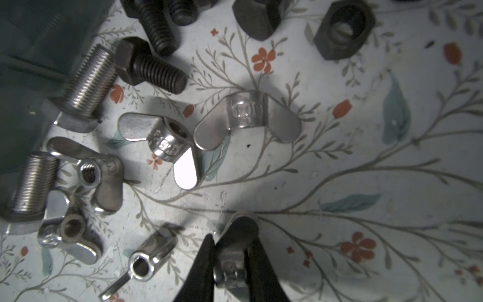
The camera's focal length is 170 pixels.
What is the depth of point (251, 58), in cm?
9.5
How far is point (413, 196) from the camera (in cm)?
8.3
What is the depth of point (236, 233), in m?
0.087
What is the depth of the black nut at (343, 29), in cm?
7.4
